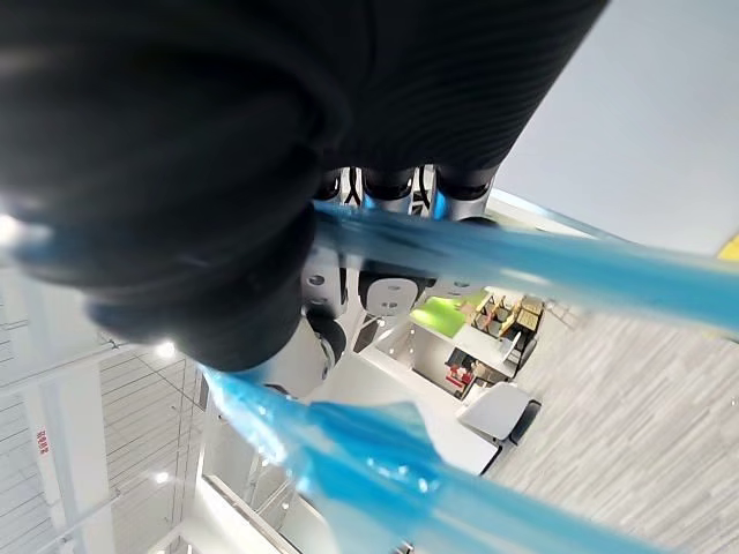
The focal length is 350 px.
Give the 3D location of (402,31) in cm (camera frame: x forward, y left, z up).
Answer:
(4.5, -0.6, 3.4)

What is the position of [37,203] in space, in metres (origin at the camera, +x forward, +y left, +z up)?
(0.042, 0.039, 0.011)

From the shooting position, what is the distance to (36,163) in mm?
40

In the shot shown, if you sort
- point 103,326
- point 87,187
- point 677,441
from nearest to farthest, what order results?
point 87,187 → point 103,326 → point 677,441

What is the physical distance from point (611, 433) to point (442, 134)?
224.0 centimetres

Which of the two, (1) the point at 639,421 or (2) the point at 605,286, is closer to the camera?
(2) the point at 605,286

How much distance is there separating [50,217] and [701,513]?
5.222 feet

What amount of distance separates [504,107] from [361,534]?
9.3 cm

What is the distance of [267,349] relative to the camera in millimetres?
79

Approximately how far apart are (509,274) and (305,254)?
1.93 inches

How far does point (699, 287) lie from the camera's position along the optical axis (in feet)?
0.236

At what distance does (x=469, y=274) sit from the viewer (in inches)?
3.51

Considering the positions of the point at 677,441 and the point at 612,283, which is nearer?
the point at 612,283

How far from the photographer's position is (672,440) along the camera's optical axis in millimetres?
1329

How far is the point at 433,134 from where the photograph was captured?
6.5 centimetres

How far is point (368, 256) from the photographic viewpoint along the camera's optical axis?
0.097m

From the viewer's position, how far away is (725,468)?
102.6 cm

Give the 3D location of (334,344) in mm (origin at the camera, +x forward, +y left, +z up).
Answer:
(125, 9, -19)

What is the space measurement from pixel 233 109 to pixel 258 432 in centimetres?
7.6

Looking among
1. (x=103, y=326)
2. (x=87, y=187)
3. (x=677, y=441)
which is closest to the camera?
(x=87, y=187)

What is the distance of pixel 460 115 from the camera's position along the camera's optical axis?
0.061 meters

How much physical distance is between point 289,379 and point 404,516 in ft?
0.150
